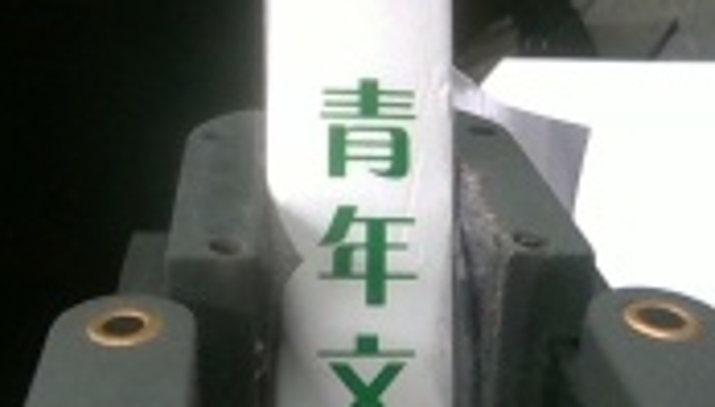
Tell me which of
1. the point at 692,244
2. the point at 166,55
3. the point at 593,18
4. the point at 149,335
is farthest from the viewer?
the point at 593,18

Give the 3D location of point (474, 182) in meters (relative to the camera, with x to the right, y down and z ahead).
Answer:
(0.011, -0.002, 0.091)

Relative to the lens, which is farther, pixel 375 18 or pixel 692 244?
pixel 692 244

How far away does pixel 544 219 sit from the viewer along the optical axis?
0.278 ft

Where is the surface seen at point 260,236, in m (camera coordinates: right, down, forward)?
(-0.009, 0.003, 0.080)

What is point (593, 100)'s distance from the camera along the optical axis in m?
0.548

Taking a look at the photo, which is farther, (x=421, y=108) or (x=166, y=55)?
(x=166, y=55)

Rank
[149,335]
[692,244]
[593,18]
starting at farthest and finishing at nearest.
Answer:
[593,18]
[692,244]
[149,335]

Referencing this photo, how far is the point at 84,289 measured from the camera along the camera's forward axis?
1.268m

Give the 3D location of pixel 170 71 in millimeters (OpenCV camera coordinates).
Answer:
(-280, -196, 1303)

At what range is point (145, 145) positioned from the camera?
1.298 metres

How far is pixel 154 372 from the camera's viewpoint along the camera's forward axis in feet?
0.210

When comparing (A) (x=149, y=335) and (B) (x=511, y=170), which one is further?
(B) (x=511, y=170)

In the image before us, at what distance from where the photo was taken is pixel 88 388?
0.204ft

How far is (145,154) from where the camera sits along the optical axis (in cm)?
129.9

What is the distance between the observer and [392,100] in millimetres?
90

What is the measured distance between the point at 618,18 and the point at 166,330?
6.180 ft

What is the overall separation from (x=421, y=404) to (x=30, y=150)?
119.1cm

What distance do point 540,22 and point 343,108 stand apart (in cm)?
164.8

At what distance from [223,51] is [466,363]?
130.7cm

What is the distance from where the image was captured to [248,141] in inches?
3.92
